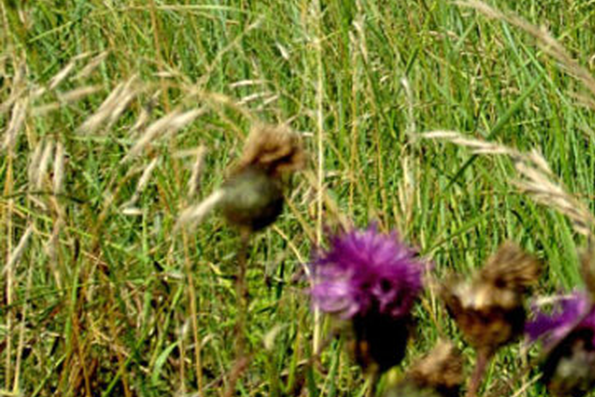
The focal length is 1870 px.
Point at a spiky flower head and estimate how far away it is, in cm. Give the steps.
Pixel: (369, 291)
Edges: (351, 232), (392, 366)
Span in the image = √((392 - 351)² + (366 - 232)²) = 140 px
Real span ≈ 5.3 cm
Depth = focal length × real span / span in the image = 1870 × 5.3 / 140 = 70.8 cm
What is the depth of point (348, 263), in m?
0.700
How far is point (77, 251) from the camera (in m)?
0.950
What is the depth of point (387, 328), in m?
0.703
